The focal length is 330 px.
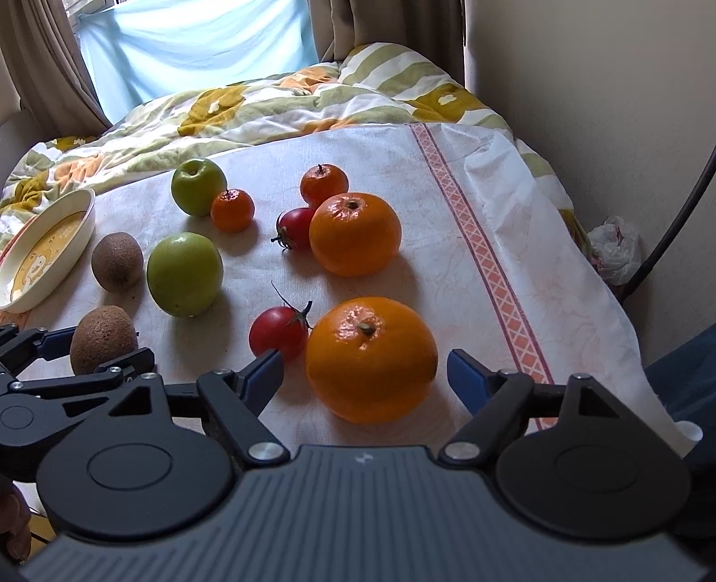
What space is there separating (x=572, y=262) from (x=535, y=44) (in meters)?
0.934

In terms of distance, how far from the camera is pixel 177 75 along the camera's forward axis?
1213mm

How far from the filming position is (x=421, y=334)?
0.466 feet

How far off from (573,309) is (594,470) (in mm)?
130

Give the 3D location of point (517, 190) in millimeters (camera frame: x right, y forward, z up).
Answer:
(112, 215, 61)

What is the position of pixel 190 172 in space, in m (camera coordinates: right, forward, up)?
(-0.155, 0.265, 0.093)

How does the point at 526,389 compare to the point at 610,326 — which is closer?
the point at 526,389

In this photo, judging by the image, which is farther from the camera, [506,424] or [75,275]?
[75,275]

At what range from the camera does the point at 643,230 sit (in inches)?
20.03

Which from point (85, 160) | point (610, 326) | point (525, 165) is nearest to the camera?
point (610, 326)

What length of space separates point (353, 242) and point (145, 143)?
1052 millimetres

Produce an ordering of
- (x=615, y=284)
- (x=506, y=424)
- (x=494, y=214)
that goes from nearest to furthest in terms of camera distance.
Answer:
(x=506, y=424) < (x=494, y=214) < (x=615, y=284)

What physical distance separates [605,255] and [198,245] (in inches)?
27.92

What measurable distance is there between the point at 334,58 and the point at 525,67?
740 millimetres

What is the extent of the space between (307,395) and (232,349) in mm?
59

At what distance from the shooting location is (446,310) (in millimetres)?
200

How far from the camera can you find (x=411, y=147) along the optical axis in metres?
0.320

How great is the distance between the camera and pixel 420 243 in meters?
0.238

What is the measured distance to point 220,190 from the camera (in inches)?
10.85

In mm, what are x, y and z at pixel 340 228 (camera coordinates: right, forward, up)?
(-13, 199, 28)

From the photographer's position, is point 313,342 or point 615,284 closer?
point 313,342

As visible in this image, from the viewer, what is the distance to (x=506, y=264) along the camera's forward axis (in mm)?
216

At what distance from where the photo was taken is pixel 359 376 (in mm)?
131
